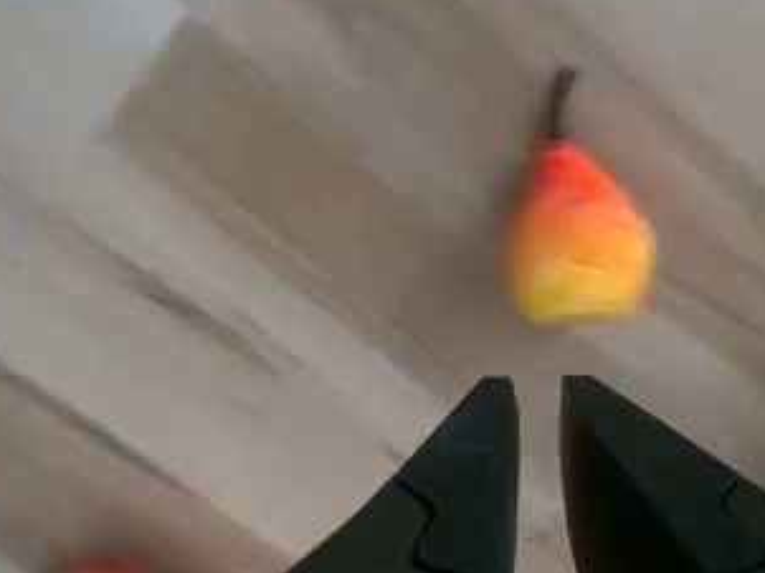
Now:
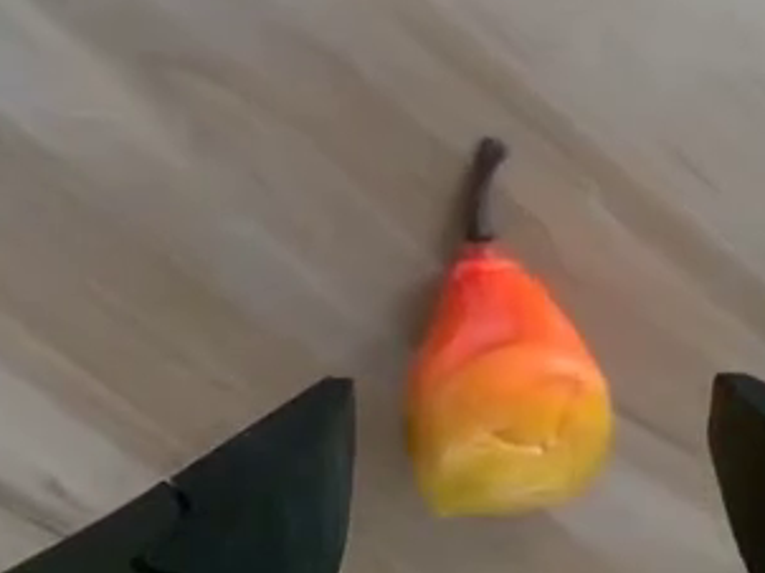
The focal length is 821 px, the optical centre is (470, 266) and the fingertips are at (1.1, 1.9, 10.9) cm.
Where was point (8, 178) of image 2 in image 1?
[230, 89]
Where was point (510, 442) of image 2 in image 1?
[583, 265]
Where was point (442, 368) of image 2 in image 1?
[536, 217]
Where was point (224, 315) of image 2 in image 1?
[375, 188]
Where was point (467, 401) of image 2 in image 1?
[554, 239]
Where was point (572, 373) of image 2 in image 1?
[626, 221]
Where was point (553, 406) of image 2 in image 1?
[612, 243]
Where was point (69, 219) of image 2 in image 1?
[272, 120]
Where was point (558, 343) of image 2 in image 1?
[615, 203]
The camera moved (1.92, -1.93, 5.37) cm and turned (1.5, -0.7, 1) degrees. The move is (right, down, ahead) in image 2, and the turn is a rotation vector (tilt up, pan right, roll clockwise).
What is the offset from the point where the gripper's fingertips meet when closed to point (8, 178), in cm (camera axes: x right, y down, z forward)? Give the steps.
Match in image 1: (230, 89)
Lens distortion: small
Without the rotation = (230, 89) rotated by (-1.5, 0.7, -1) degrees = (239, 116)
Shift in x = 239 - 8 = 231 px
Pixels from centre = 239 - 470 = -231 px
Depth = (focal length · move right - pixels from centre · move ahead) / shift = (821 · 1.92 - (-231) · 5.37) / 231 = (1576.32 - (-1240.47)) / 231 = 2816.79 / 231 = 12.2 cm
Right of the camera = (x - centre x) · depth / focal length = (8 - 470) · 12.2 / 821 = -6.9 cm
Down from the camera = (y - centre y) · depth / focal length = (178 - 266) · 12.2 / 821 = -1.3 cm
From the fingertips = (right, down, depth) - fingertips = (-6.9, -1.3, 12.2) - (1.1, 1.9, 10.9) = (-8.0, -3.2, 1.3) cm
Is that point where the fingertips would close? no
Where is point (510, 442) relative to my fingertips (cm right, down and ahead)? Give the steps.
Match in image 1: (583, 265)
Lens distortion: small
Without the rotation = (583, 265) rotated by (-1.5, 0.7, -1) degrees = (593, 284)
Shift in y = 284 - 442 = -158 px
Pixels from centre = 284 - 266 = 18 px
Depth = (focal length · move down - pixels from centre · move ahead) / shift = (821 · (-1.93) - 18 · 5.37) / (-158) = (-1584.53 - 96.66) / (-158) = -1681.19 / (-158) = 10.6 cm
Right of the camera = (x - centre x) · depth / focal length = (510 - 470) · 10.6 / 821 = 0.5 cm
Down from the camera = (y - centre y) · depth / focal length = (442 - 266) · 10.6 / 821 = 2.3 cm
From the fingertips = (right, down, depth) - fingertips = (0.5, 2.3, 10.6) - (1.1, 1.9, 10.9) = (-0.6, 0.4, -0.3) cm
Is that point where the fingertips would close? yes
